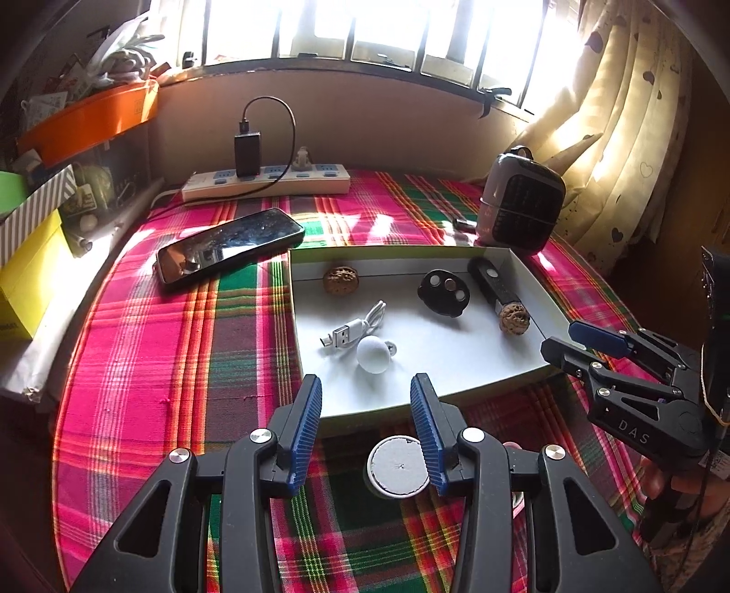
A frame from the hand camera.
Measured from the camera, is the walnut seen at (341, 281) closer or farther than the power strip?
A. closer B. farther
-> A
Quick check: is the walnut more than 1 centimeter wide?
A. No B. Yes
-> B
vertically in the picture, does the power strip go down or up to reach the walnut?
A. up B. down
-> B
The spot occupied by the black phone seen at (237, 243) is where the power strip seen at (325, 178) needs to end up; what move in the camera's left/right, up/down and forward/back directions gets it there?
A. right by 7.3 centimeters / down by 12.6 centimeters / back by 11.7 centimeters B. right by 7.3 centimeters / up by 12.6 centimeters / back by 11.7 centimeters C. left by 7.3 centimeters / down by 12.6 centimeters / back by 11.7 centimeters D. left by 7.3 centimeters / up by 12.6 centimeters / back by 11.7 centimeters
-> C
